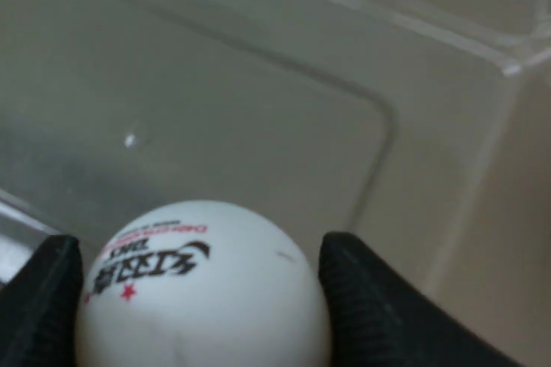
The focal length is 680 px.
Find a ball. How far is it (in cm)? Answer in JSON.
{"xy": [203, 298], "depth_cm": 8.5}
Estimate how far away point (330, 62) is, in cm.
24.8
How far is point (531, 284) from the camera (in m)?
0.23
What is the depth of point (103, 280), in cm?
9.6
